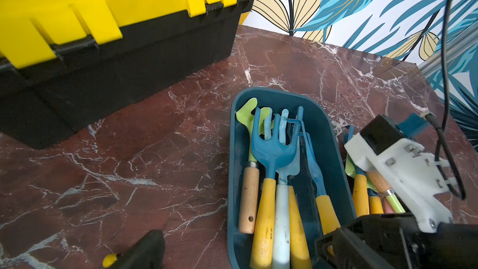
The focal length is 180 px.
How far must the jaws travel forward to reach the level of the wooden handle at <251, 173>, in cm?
About 14.3 centimetres
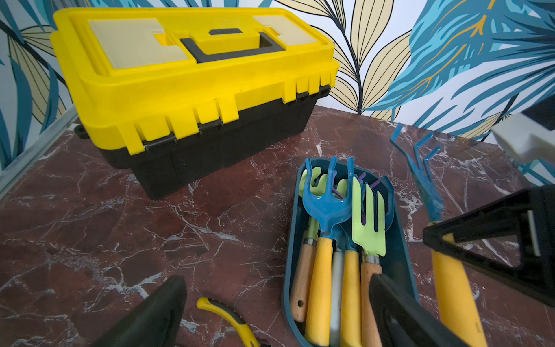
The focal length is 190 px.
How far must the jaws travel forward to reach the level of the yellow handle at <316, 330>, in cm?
About 4.8 centimetres
